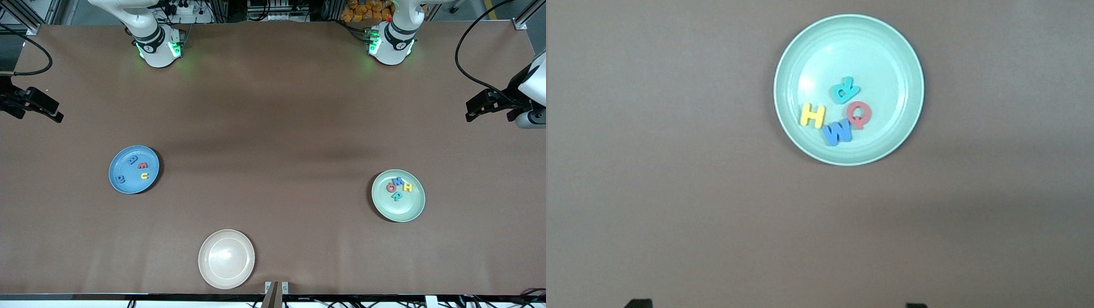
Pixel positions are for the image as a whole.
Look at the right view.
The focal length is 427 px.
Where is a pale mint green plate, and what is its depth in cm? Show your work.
Location: (849, 40)
Endpoints: (773, 90), (924, 90)
Apparent size = 924 - 773 = 151 px
Physical size ≈ 20.0 cm
Depth = focal length · physical size / apparent size = 427 · 20.0 / 151 = 56.6 cm
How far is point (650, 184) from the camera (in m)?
0.621
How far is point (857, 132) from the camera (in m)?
0.591
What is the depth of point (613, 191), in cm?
62.6
